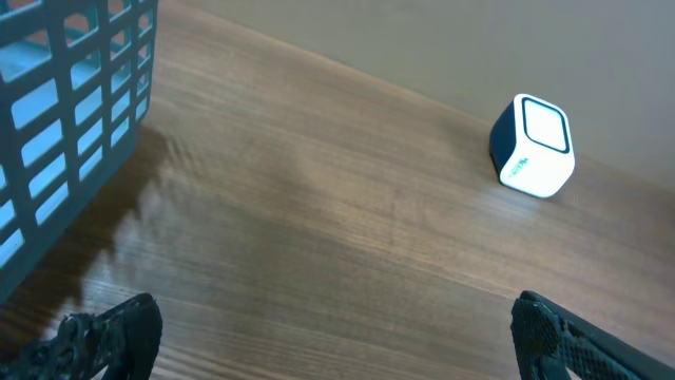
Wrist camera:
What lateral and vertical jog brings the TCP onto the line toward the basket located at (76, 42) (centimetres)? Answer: 12.2 left, then 6.5 up
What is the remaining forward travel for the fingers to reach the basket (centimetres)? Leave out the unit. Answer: 10.2
